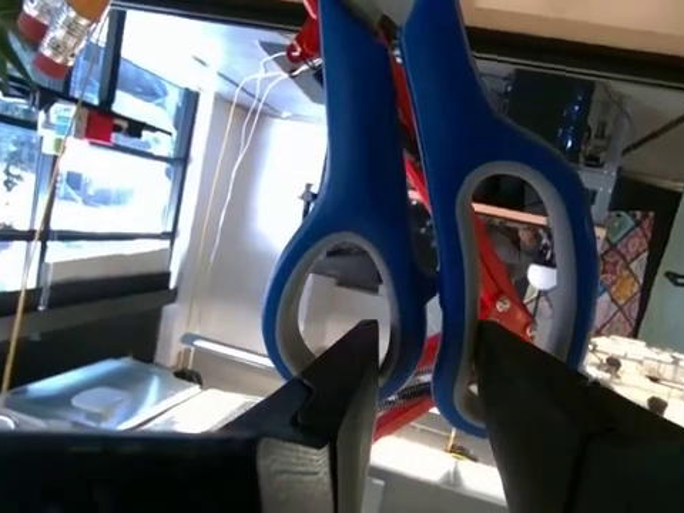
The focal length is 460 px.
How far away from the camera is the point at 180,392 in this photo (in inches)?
161.32

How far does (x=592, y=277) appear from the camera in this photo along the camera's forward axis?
0.10 meters

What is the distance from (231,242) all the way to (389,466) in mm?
2678

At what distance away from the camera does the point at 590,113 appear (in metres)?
2.52

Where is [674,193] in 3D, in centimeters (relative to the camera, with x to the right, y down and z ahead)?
(282.0, -54.0, 363.0)

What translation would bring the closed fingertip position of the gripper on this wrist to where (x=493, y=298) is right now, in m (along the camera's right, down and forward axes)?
(0.075, 0.006, 0.175)

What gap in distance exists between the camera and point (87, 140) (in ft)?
7.62

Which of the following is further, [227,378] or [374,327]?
[227,378]

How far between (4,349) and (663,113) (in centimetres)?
477.3

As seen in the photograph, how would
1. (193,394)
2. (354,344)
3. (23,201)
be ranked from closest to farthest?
(354,344), (23,201), (193,394)

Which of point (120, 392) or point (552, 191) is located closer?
point (552, 191)

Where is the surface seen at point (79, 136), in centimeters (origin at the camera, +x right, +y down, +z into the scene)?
(-121.4, -56.0, 226.5)

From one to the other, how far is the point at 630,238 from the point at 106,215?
461.7 cm

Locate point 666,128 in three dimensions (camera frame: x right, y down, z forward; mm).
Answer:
(2093, -826, 2772)

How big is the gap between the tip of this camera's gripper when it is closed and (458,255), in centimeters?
2.2

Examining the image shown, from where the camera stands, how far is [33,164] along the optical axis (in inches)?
144.02

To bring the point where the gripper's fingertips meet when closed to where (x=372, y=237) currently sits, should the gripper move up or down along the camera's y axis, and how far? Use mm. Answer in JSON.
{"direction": "up", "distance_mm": 25}

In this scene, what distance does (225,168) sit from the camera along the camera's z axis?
16.050 feet

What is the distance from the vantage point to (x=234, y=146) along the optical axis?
4.87 metres

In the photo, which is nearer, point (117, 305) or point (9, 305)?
point (9, 305)

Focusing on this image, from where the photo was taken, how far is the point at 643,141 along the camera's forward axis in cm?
315.1

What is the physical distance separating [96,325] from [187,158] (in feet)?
6.12

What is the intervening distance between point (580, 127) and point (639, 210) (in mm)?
1746

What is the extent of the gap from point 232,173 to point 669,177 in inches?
162.89

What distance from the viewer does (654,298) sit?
12.891ft

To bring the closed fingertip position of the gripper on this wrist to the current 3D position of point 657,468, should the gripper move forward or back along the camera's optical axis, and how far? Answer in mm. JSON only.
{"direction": "back", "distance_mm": 65}

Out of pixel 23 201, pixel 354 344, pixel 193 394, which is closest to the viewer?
pixel 354 344
